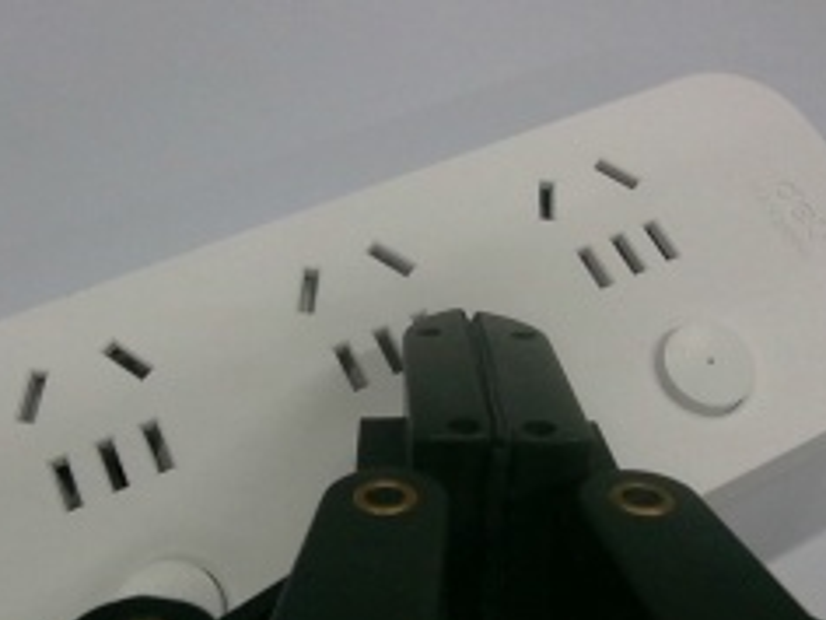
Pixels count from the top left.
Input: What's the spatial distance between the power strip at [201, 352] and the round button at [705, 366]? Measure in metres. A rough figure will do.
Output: 0.07 metres.
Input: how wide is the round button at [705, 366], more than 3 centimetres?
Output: No.
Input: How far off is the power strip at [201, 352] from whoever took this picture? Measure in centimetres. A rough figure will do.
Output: 11 centimetres.
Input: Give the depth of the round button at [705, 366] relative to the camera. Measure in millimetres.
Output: 111 millimetres.
